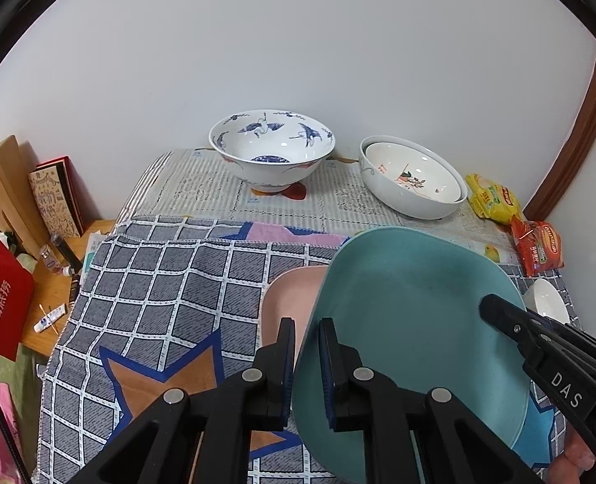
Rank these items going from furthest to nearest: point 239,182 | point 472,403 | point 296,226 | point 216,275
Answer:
1. point 239,182
2. point 296,226
3. point 216,275
4. point 472,403

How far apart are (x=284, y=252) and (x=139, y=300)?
17.1 centimetres

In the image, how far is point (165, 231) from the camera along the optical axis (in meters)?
0.298

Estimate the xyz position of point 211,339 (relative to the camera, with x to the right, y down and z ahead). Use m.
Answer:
(-0.081, 0.090, 0.215)

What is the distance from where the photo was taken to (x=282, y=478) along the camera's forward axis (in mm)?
142

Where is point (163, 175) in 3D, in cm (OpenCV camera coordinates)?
(-22.6, -11.6, 37.8)

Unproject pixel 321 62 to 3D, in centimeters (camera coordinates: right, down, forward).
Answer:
(3.7, -30.2, 34.6)

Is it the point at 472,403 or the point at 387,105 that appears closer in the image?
the point at 472,403

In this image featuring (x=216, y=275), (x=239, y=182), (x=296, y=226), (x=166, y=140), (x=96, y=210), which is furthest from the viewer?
(x=96, y=210)

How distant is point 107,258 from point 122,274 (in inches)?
1.73

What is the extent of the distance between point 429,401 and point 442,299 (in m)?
0.101

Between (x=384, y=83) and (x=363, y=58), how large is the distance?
2.38 inches

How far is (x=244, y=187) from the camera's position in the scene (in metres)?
0.381

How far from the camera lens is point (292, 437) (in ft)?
0.538

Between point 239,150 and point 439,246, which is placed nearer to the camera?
point 439,246

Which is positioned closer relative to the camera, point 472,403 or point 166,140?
point 472,403

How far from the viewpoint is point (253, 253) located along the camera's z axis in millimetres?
281

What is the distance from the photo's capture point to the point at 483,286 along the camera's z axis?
0.135m

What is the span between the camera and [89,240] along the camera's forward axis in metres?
0.421

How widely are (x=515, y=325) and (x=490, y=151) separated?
0.540 metres

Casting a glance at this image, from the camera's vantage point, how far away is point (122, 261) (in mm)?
258

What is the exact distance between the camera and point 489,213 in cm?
39.9

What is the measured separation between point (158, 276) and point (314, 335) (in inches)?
8.26
